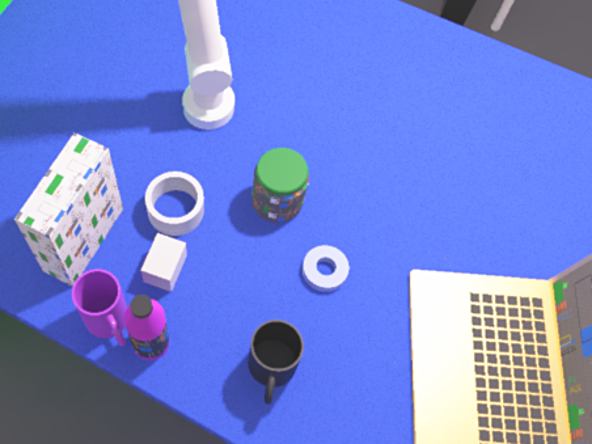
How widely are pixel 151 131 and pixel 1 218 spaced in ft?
0.97

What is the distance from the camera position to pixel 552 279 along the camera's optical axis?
1.23 metres

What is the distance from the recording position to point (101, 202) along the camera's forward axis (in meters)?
1.11

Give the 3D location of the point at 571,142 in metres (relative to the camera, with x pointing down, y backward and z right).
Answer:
(-0.138, -1.367, 0.470)

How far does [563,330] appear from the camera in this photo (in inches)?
46.35

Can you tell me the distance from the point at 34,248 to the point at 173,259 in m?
0.21

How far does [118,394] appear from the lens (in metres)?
1.89

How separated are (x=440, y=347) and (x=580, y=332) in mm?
193

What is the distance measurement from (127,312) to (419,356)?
0.45 meters

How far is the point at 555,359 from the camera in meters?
1.18

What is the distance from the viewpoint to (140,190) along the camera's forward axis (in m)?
1.25

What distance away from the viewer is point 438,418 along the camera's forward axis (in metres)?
1.12

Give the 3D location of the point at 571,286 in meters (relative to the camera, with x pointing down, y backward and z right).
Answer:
(0.095, -1.174, 0.403)

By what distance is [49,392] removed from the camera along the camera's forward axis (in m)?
1.88
